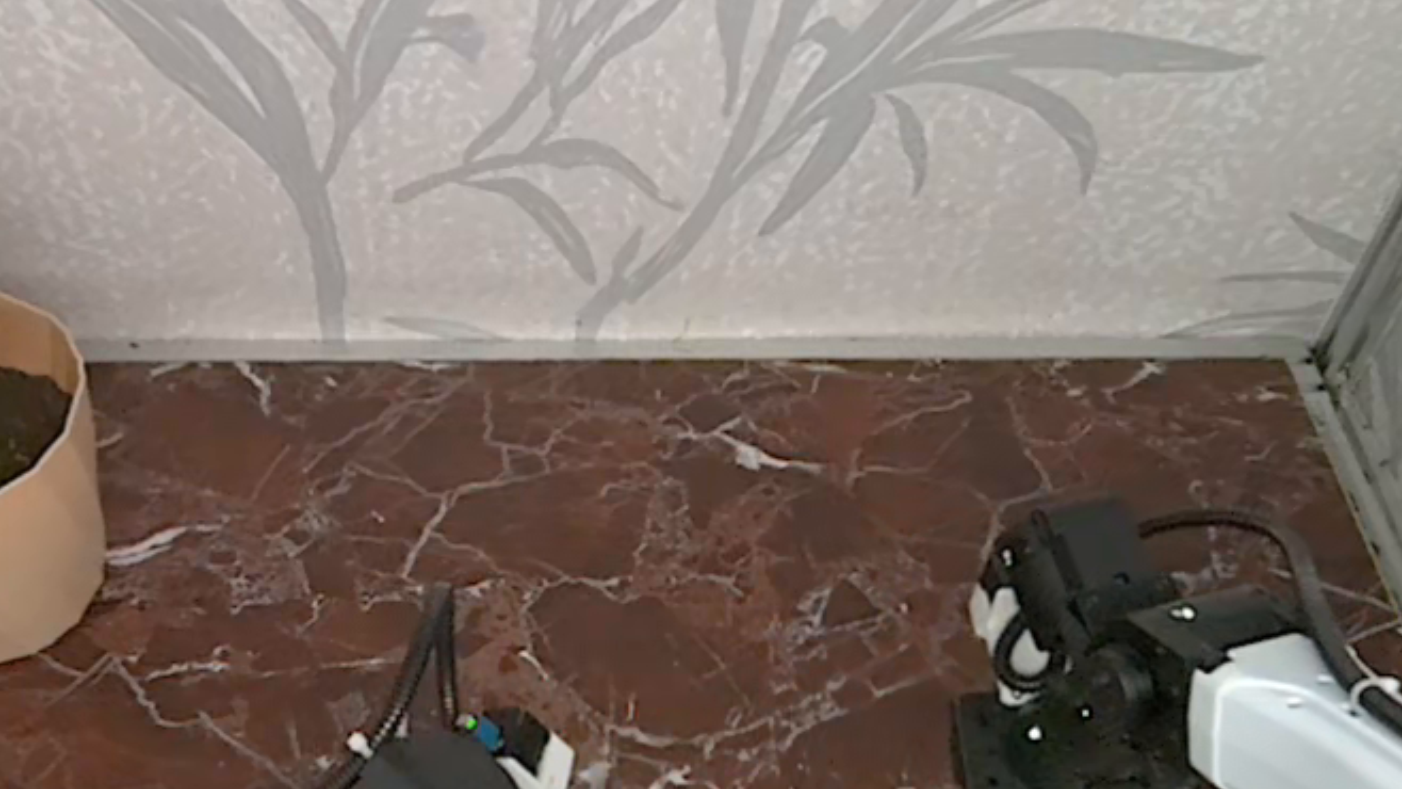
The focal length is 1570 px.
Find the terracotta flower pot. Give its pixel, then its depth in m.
(1, 555), 0.918 m
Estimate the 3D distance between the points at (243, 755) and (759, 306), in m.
0.54
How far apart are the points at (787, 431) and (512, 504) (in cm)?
21.9
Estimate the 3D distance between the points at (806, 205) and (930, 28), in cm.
16.4
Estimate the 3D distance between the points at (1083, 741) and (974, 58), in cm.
53.5
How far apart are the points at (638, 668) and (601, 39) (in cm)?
42.8
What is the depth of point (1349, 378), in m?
1.26
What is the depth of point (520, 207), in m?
1.17
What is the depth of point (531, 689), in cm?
103.9
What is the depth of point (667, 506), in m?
1.14
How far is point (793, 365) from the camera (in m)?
1.24
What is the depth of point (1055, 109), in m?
1.11
